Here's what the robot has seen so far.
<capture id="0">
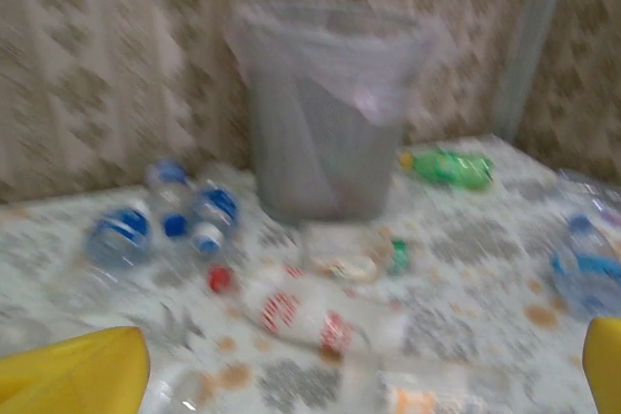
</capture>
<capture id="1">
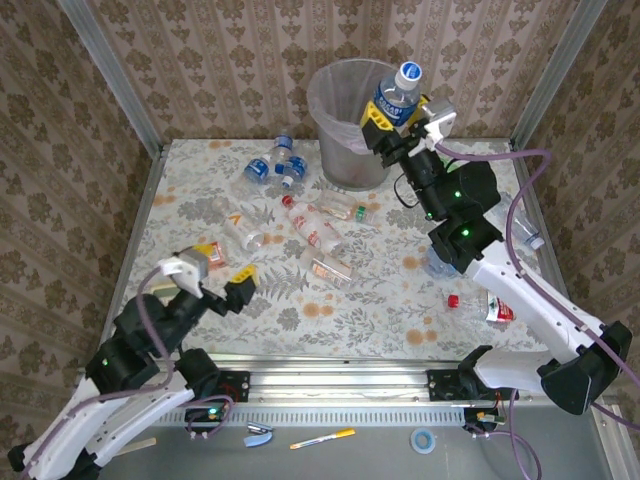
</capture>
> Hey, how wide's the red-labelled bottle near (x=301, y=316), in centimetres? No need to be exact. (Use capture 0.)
7 centimeters
